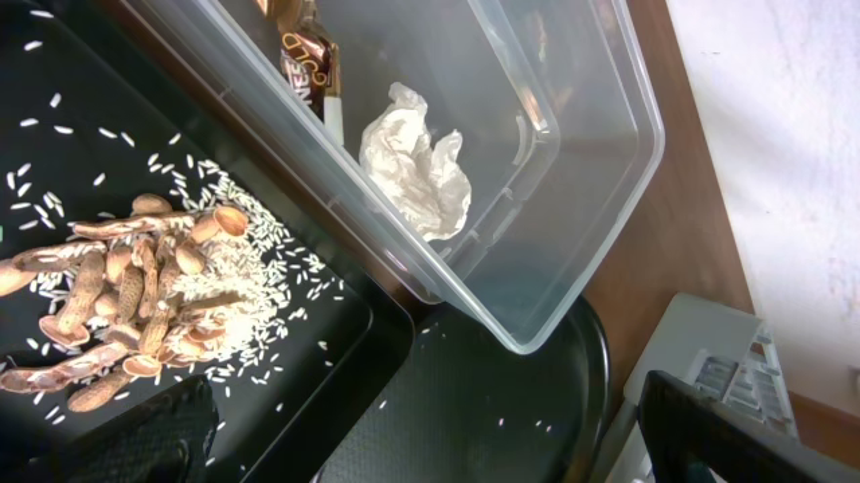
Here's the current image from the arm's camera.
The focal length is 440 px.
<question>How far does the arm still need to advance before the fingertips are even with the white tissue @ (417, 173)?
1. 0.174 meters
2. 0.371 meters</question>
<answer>1</answer>
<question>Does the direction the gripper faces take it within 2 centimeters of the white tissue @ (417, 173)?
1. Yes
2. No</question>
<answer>1</answer>
